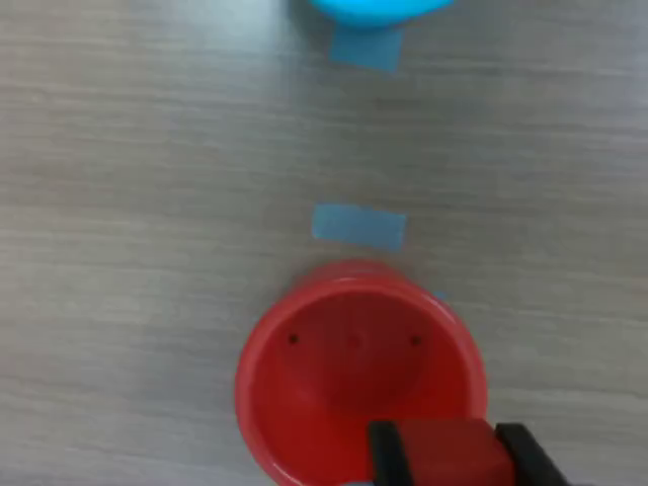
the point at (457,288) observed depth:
0.303 metres.
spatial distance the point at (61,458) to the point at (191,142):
0.178 metres.
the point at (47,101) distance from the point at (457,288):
0.214 metres.
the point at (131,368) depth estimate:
0.314 metres.
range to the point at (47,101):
0.292 metres.
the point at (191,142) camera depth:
0.294 metres.
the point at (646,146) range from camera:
0.290 metres.
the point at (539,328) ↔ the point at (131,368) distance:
0.204 metres.
